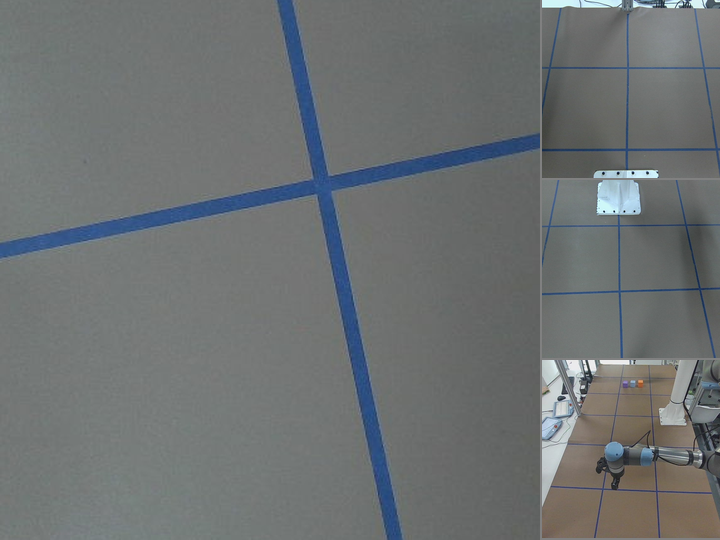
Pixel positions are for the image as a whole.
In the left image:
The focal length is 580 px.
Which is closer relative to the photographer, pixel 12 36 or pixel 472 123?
pixel 472 123

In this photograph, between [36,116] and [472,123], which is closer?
[472,123]

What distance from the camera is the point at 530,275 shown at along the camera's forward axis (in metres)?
0.378

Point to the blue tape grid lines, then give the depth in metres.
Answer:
(321, 184), 0.390 metres

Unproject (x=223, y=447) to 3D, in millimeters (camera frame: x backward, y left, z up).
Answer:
(-395, 32, -120)

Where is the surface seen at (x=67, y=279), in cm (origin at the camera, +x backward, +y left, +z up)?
(-40.4, 13.6, -0.6)

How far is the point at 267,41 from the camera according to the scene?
393mm

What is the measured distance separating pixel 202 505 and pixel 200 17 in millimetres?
329

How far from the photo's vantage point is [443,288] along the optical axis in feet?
1.256

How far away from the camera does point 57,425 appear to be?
1.329 ft

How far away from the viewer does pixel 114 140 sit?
1.318 ft

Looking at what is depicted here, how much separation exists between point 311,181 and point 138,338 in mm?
157

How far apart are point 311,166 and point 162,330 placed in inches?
5.89

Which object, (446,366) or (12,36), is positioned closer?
(446,366)

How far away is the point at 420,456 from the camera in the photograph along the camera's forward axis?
38.4cm

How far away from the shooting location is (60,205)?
0.405 metres

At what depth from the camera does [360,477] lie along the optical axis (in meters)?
0.387

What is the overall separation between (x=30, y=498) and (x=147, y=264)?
0.178 meters
